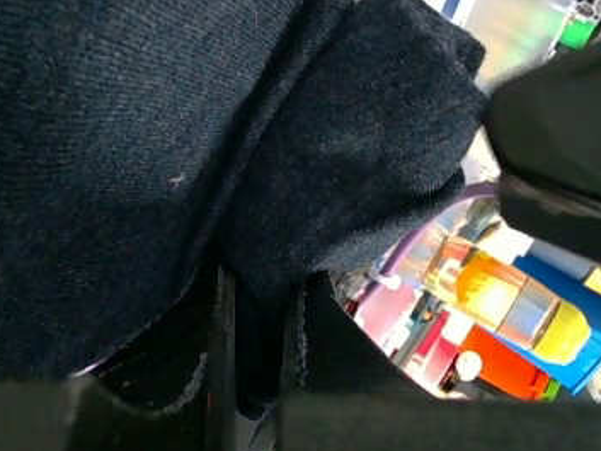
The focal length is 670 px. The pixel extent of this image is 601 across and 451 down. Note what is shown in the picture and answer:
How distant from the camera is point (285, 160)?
0.12 m

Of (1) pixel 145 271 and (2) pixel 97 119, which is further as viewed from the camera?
(1) pixel 145 271

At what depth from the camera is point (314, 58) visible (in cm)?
11.8

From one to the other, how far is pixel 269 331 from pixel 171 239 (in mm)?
23

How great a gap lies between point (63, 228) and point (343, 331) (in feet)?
0.14

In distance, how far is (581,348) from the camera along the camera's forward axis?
0.70 metres

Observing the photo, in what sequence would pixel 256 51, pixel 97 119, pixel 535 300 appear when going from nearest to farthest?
pixel 97 119 → pixel 256 51 → pixel 535 300

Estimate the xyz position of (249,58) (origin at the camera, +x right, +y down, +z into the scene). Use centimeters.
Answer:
(-0.8, -2.7, 10.8)

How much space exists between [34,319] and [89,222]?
0.65 inches

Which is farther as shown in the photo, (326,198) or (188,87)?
(326,198)

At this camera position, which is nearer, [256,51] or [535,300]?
[256,51]

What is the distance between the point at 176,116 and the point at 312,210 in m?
0.03

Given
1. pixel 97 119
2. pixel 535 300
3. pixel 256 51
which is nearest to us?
pixel 97 119

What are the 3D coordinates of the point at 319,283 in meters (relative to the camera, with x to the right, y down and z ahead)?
(0.003, 0.010, 0.117)

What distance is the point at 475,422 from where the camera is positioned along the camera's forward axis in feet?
0.11

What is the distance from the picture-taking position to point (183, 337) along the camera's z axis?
0.09 metres

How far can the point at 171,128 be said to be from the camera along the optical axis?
3.91 inches

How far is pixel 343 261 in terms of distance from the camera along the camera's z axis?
0.411ft

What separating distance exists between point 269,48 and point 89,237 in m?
0.04

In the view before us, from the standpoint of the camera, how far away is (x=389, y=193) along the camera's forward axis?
0.12m

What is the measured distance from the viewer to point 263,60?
112 millimetres

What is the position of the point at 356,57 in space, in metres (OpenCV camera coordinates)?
(0.010, -0.030, 0.116)

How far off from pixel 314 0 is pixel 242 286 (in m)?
0.05
